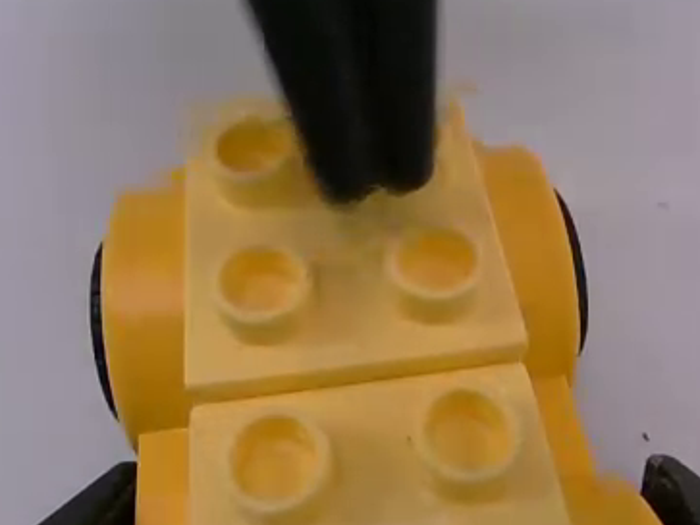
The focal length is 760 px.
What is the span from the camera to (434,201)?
3.17 inches

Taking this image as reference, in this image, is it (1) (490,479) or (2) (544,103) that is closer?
(1) (490,479)

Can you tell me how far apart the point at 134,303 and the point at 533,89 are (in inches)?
3.65

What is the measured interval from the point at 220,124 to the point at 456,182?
0.088ft

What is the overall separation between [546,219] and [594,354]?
1.43 inches

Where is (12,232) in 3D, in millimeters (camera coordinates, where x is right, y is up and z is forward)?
(-59, 5, 134)

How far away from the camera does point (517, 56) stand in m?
0.151

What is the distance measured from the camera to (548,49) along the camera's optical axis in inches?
5.98

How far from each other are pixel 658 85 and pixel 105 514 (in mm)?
123

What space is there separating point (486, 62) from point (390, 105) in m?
0.093

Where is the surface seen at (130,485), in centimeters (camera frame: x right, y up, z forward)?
(-2.5, -2.5, 8.8)

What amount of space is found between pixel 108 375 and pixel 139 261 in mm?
16

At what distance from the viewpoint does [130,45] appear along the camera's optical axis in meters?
0.159

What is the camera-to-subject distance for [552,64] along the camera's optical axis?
14.9 cm

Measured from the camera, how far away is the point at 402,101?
0.214 feet

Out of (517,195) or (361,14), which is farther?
(517,195)

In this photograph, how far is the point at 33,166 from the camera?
0.468ft

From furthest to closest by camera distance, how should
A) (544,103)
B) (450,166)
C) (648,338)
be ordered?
(544,103), (648,338), (450,166)

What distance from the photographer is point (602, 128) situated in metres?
0.140

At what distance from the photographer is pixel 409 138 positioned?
68 millimetres

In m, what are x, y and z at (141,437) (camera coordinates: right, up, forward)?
(-0.024, -0.020, 0.090)

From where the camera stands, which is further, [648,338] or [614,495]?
[648,338]

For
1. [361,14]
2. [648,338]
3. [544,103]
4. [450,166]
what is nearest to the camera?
[361,14]
